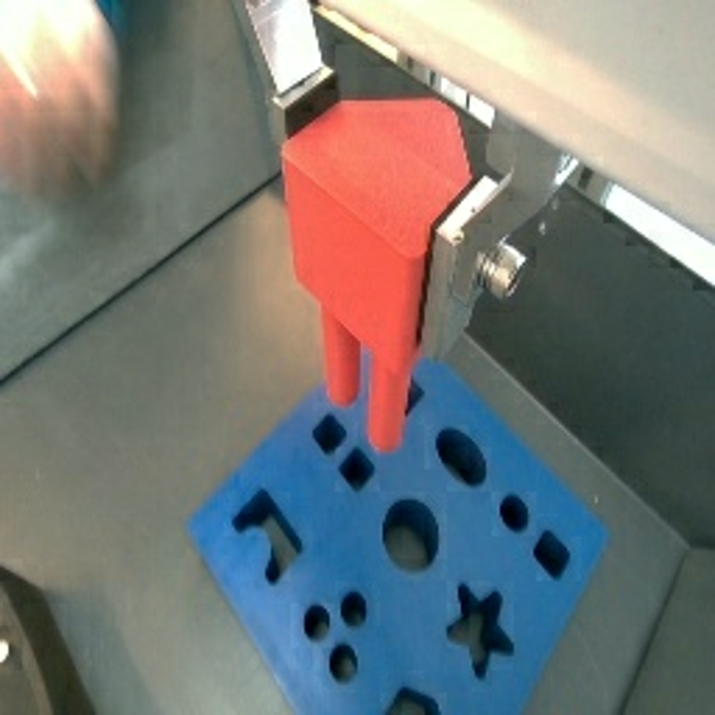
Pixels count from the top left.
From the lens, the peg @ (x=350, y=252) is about 127 millimeters away.
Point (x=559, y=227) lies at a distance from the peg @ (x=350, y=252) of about 292 millimeters.
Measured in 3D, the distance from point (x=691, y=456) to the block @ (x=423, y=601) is 238 millimeters.
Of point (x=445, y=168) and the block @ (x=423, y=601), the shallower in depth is point (x=445, y=168).
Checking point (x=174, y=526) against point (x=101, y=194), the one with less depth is point (x=174, y=526).
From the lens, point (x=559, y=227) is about 355 millimeters away.
